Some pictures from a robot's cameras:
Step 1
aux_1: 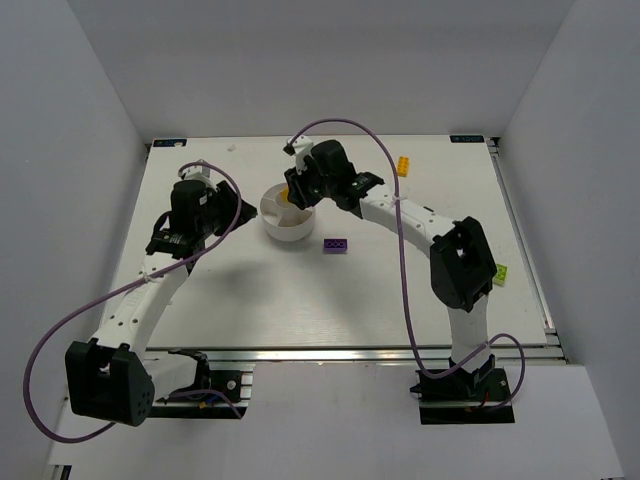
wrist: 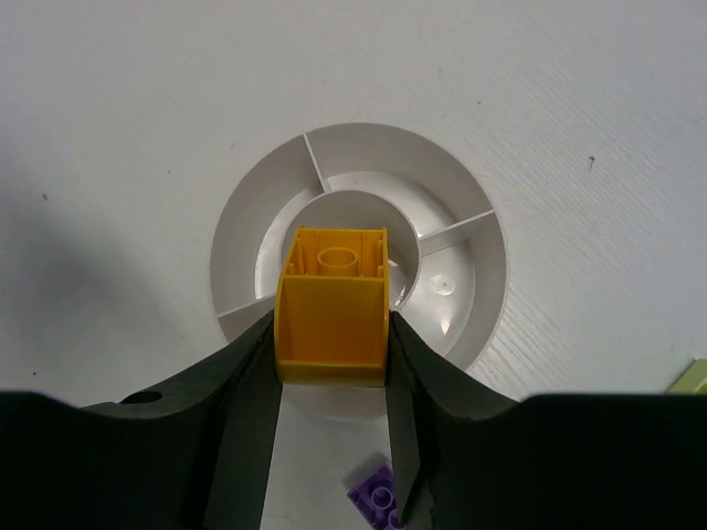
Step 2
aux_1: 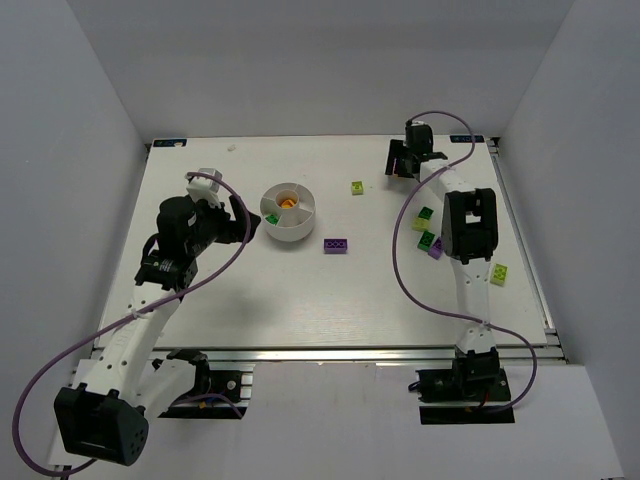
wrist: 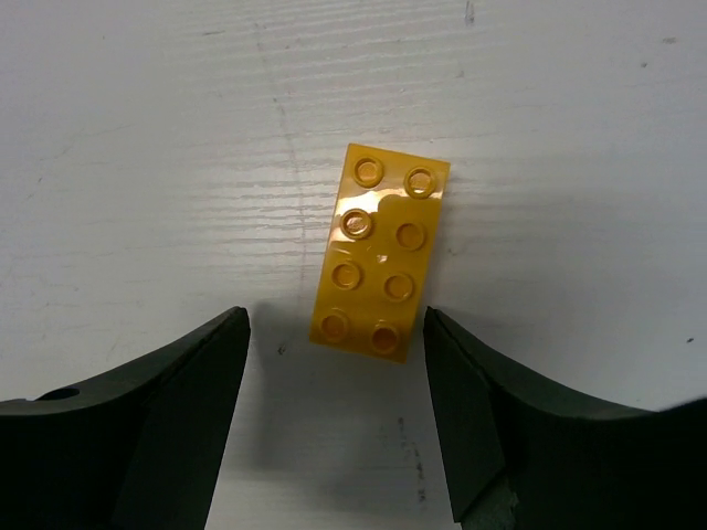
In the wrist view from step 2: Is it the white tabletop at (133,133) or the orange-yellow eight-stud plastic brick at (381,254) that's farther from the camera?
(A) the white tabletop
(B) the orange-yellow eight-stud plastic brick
A
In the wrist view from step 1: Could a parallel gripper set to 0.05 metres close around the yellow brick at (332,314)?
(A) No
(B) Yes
B
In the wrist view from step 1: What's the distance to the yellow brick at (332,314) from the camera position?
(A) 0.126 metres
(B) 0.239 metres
A
